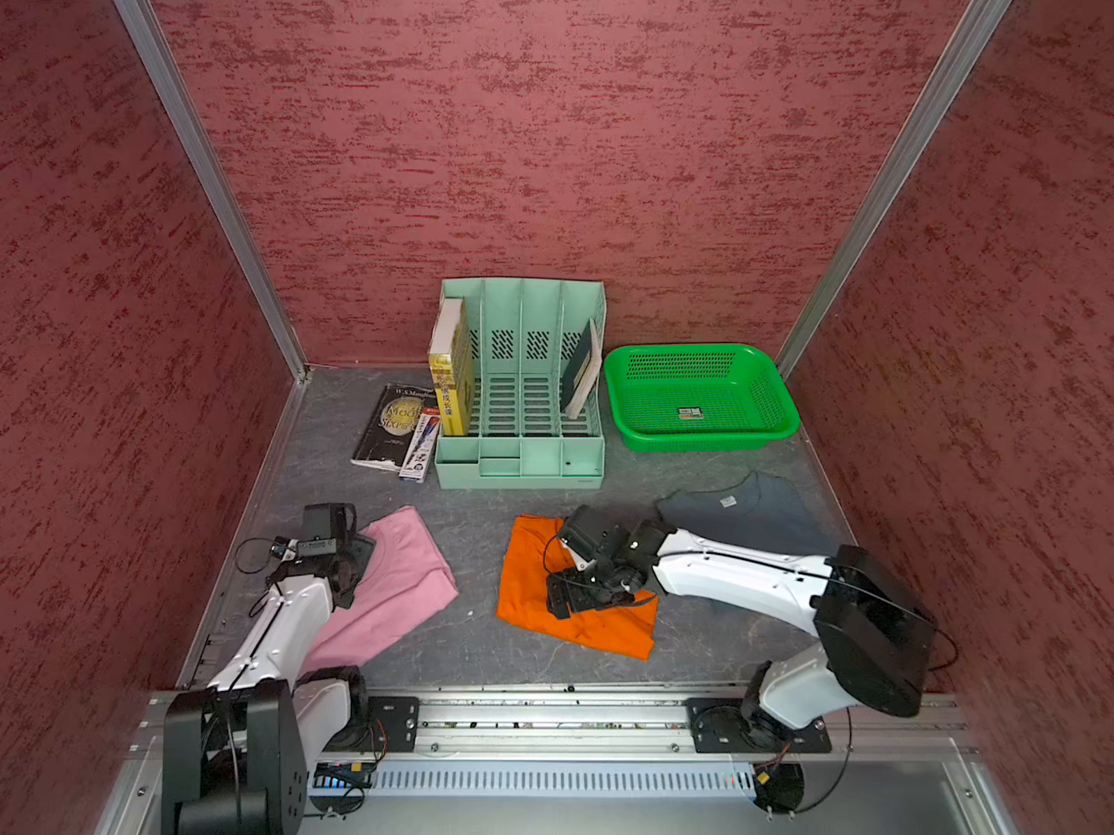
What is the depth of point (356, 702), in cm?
67.1
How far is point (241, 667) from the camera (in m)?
0.458
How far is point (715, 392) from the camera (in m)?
1.185
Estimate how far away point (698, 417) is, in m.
1.135
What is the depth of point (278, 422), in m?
1.189
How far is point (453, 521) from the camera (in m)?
0.968
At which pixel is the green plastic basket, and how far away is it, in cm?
(663, 399), 117.1 cm
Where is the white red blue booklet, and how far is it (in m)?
(422, 442), 1.047 m
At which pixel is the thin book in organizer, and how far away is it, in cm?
(582, 374), 103.2 cm
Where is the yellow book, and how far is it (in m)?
(453, 369), 0.897 m
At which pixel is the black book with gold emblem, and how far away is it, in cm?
(384, 440), 106.8 cm
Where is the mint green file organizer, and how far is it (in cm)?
(538, 369), 117.2 cm
